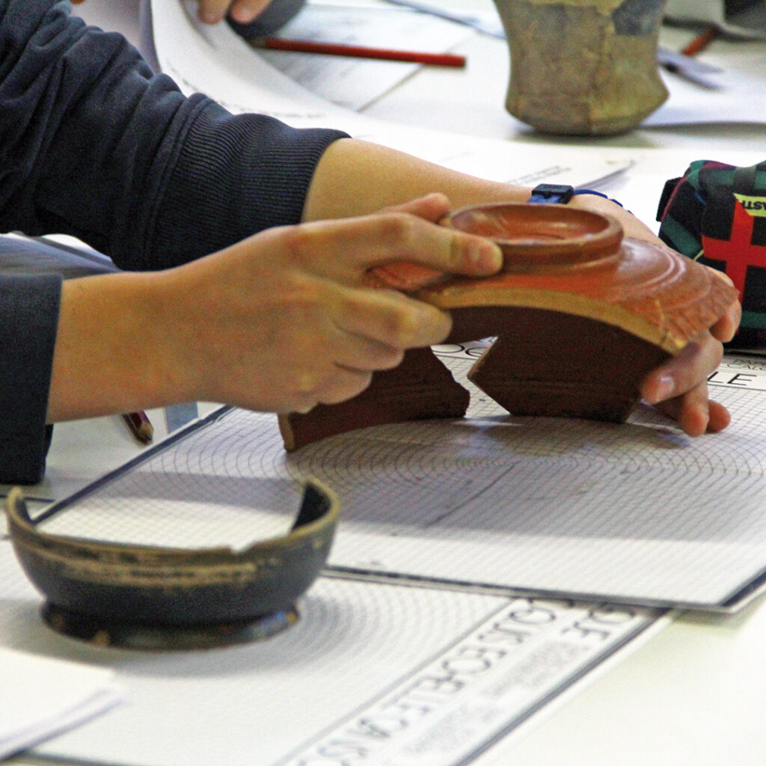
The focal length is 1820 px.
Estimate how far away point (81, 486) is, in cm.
62.1
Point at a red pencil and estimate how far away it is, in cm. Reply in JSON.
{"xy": [361, 51], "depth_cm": 124.7}
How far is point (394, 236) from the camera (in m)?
0.57
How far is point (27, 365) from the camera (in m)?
0.60
